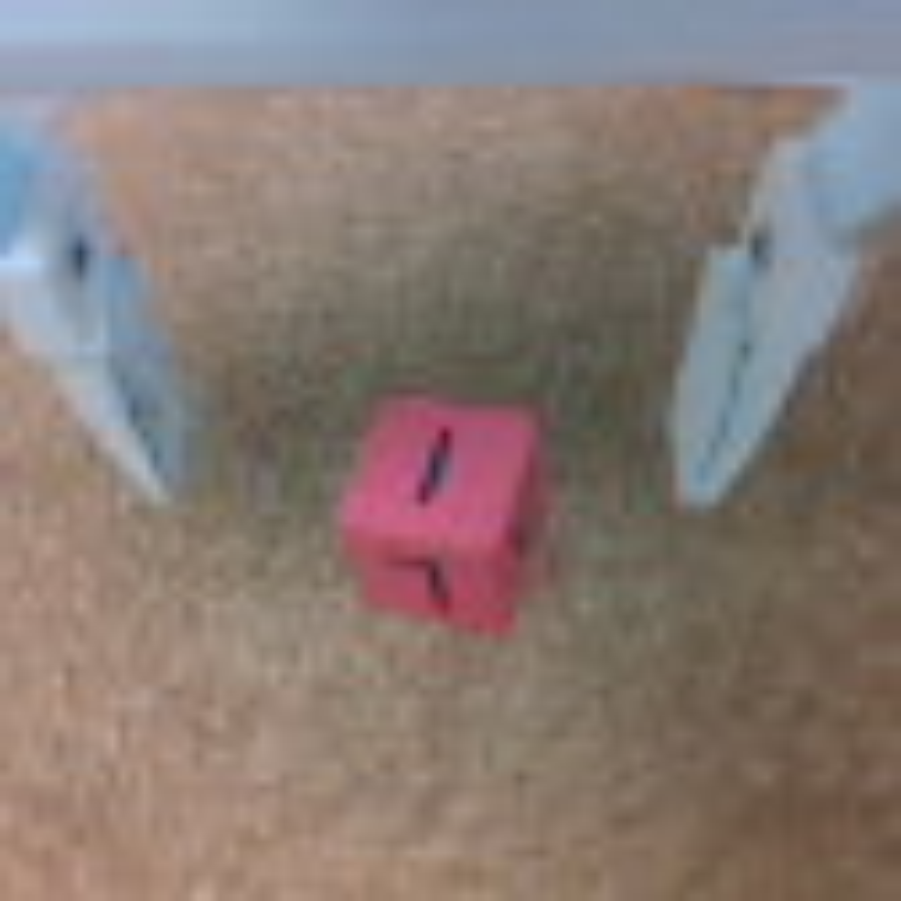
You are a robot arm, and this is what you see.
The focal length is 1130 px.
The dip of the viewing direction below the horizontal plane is 52°.
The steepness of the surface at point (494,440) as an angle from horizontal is 1°.
